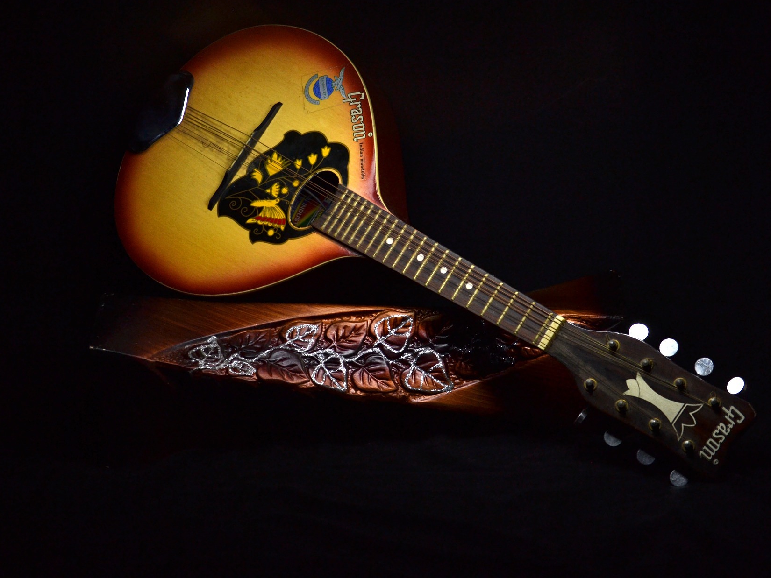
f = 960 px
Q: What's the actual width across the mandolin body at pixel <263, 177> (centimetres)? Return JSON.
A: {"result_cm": 25.4}
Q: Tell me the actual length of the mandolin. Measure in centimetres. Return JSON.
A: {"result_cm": 57.9}
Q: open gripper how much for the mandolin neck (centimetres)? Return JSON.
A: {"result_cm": 3.3}
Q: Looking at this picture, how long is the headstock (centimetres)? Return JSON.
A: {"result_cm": 15.1}
